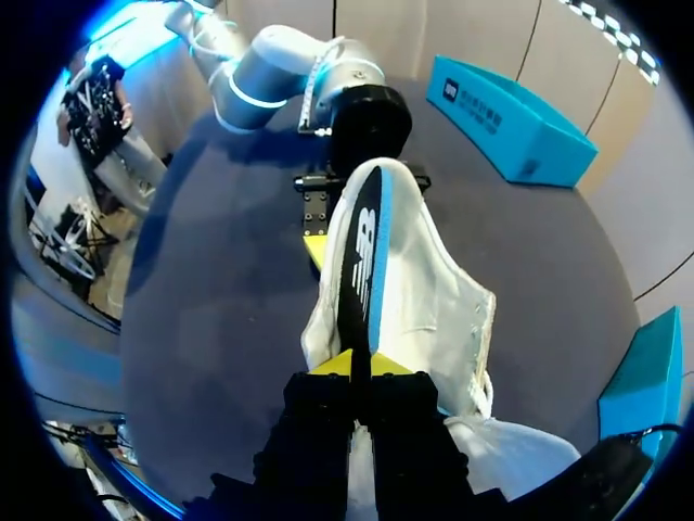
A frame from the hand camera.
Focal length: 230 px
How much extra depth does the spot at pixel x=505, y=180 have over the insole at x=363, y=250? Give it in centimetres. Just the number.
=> 21.1
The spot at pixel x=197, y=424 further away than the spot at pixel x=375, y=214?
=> Yes
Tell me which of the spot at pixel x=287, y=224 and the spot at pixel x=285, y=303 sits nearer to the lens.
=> spot at pixel x=285, y=303
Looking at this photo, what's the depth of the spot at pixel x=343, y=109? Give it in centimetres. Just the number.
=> 14.5
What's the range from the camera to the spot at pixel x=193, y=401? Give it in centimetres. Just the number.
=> 15.2
